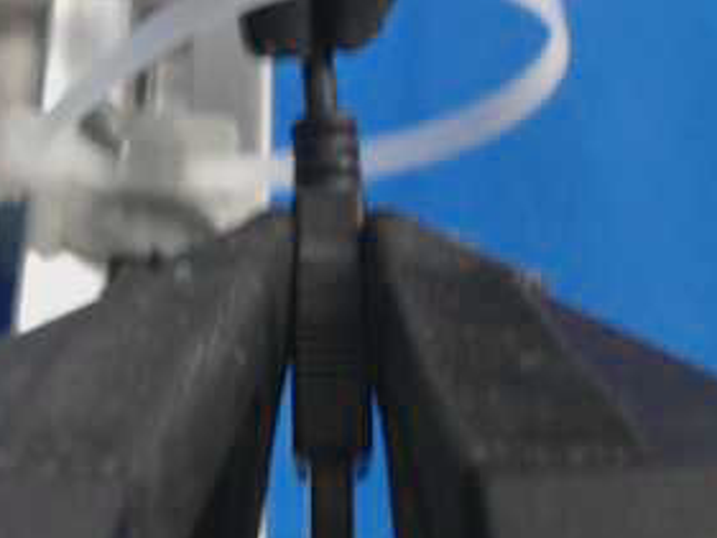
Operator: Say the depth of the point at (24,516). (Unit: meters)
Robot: Looks like 0.071 meters.
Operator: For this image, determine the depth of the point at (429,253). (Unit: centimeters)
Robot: Maybe 13.3 centimeters.
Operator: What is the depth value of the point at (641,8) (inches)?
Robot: 10.4 inches or so.
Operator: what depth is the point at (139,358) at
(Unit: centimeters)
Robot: Looks like 9.7 centimeters.
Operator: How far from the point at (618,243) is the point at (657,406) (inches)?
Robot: approx 6.1 inches
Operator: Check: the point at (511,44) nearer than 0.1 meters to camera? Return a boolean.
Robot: False
